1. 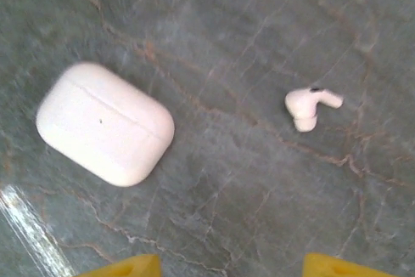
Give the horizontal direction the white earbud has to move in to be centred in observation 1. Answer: left
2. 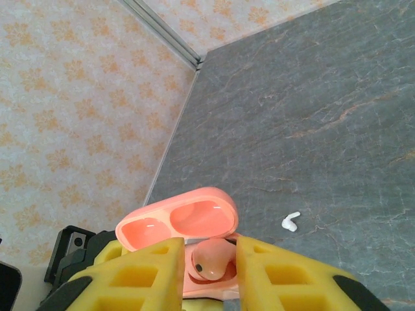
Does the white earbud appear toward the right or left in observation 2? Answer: right
